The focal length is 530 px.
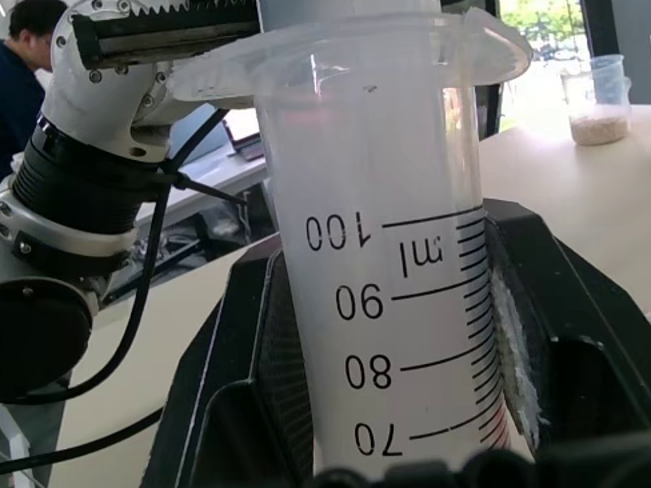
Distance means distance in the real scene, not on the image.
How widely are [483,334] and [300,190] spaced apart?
0.034 meters

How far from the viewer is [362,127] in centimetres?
7.1

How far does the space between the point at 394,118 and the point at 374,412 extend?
0.042 m

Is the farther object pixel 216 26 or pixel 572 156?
pixel 572 156

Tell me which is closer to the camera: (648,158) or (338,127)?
(338,127)

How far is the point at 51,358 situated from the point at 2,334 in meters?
0.025

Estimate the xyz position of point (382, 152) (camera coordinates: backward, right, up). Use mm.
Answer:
(-71, 8, 13)

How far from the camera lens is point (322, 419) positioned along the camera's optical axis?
0.267 ft

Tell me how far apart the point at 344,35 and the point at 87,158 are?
19.4 centimetres

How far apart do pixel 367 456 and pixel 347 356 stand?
0.016 m

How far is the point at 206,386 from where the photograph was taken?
63 mm

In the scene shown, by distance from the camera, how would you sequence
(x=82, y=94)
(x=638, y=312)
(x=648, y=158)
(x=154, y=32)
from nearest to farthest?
(x=638, y=312), (x=154, y=32), (x=82, y=94), (x=648, y=158)

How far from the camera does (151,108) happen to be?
22.6 cm

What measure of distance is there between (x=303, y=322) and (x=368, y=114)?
0.032 meters

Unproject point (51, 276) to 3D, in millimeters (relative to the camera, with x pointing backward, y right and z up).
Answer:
(-245, -126, -15)

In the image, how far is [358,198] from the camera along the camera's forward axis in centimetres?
7.2

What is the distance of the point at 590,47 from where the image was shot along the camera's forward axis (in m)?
0.896

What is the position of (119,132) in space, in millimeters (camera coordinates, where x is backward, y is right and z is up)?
(-227, -89, 49)

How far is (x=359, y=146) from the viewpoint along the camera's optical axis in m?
0.071

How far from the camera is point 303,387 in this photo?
8.0 cm

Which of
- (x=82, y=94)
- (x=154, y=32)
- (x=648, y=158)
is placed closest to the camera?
(x=154, y=32)

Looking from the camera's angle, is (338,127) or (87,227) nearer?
(338,127)

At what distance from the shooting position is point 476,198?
0.252 ft
